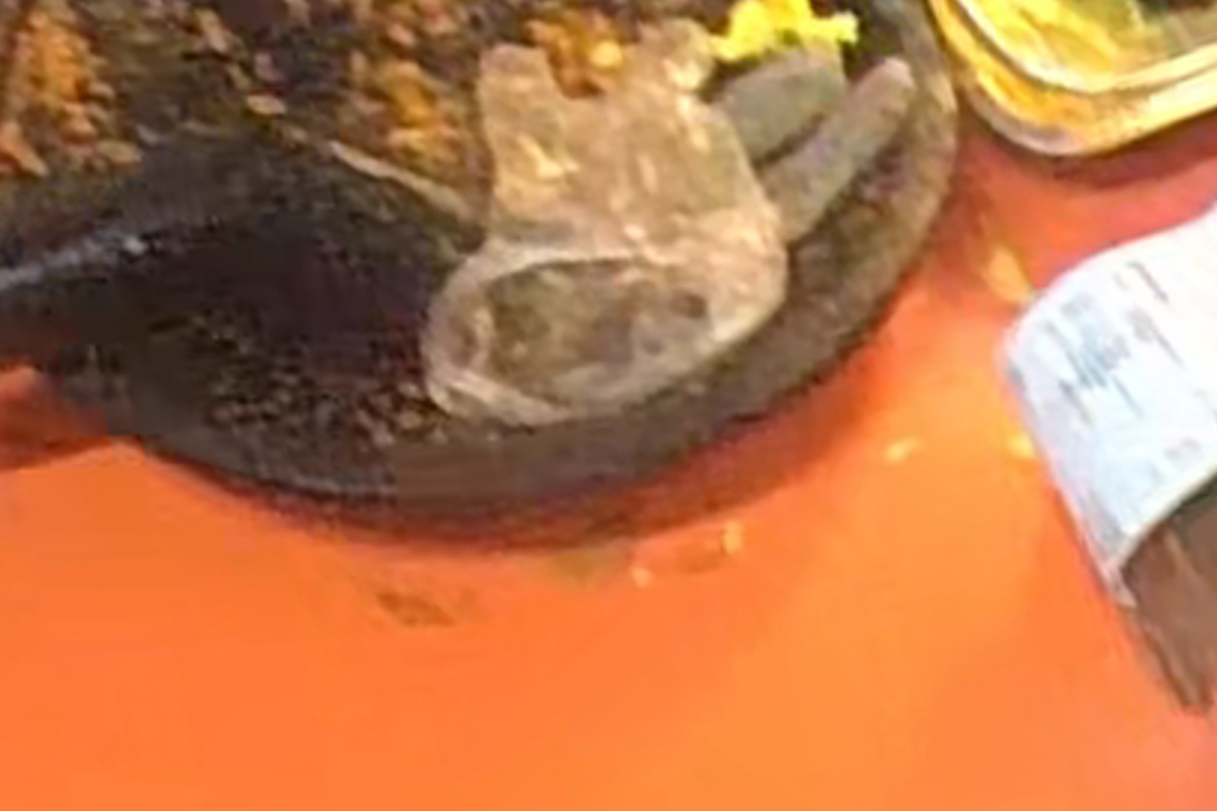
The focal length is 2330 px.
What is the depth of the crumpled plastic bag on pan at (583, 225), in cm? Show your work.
Endpoints: (528, 47), (528, 429)
True size ≈ 12.9 cm
Size in the image = 429 - 47 = 382 px
Distance from the camera = focal length × true size / size in the image = 2330 × 12.9 / 382 = 78.7 cm
